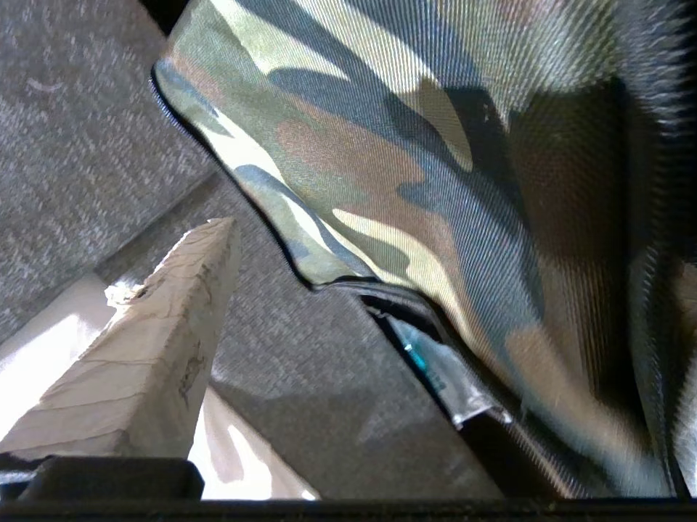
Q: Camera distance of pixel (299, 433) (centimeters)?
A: 63.9 centimeters
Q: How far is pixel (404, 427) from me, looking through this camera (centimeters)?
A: 71.2 centimeters
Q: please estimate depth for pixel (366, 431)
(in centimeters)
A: 68.4 centimeters
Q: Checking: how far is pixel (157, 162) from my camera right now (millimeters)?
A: 511 millimeters
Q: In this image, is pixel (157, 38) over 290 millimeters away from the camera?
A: yes
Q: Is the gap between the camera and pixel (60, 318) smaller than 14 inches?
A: no
